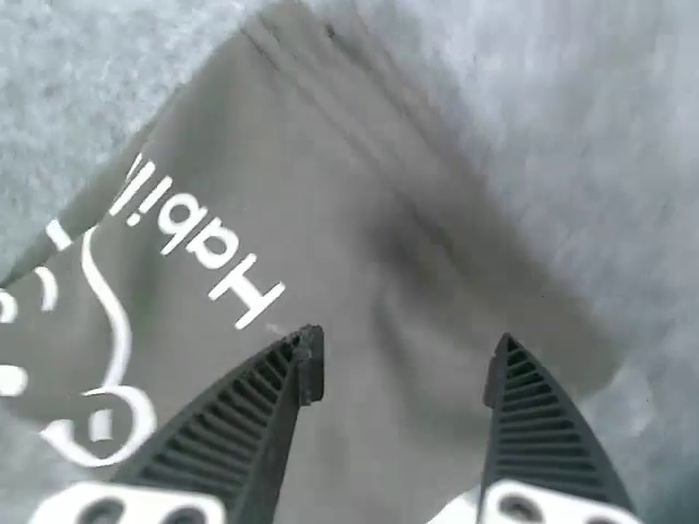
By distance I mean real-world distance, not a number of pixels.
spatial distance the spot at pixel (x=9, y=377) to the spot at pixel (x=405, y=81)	184 millimetres
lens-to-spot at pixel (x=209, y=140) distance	178 millimetres
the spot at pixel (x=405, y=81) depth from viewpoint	176 millimetres
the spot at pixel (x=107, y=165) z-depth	179 millimetres
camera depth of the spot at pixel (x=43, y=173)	180 millimetres
